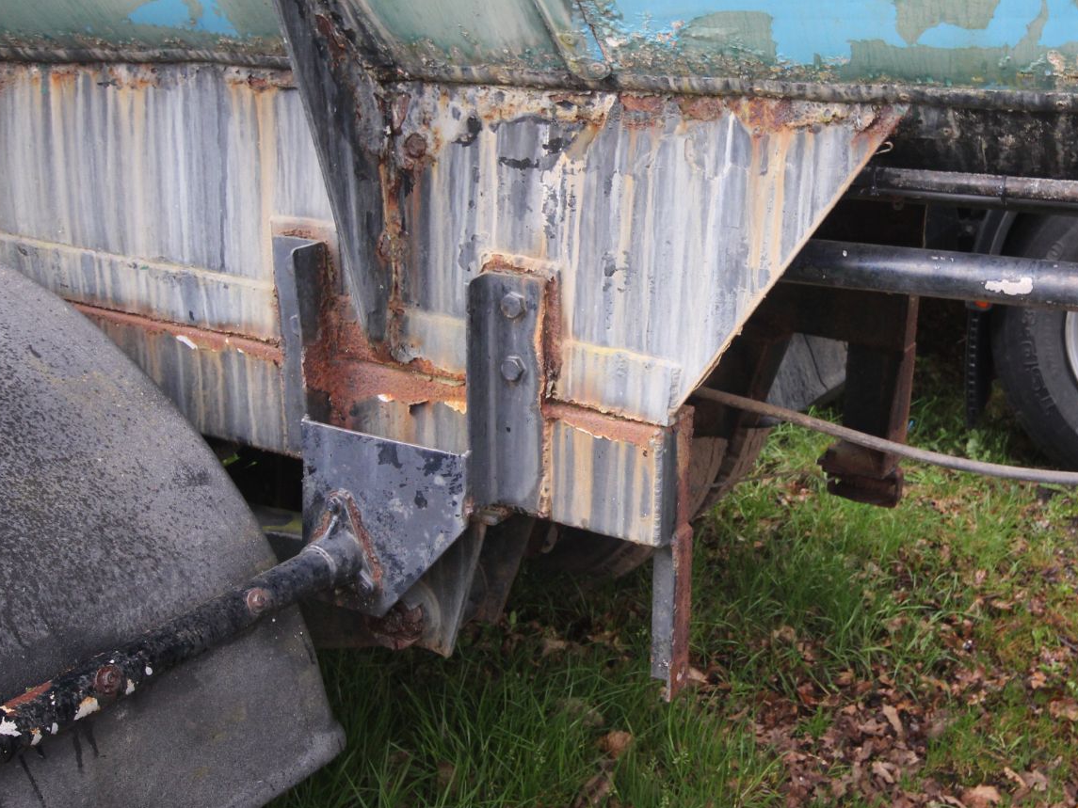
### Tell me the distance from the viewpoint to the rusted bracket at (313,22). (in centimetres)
Maybe 213.4 centimetres.

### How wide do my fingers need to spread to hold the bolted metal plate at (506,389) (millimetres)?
Just about 110 millimetres.

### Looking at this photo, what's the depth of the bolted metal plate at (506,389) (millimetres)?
Estimated at 2237 millimetres.

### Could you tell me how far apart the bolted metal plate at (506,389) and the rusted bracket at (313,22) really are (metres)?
Roughly 0.569 metres.

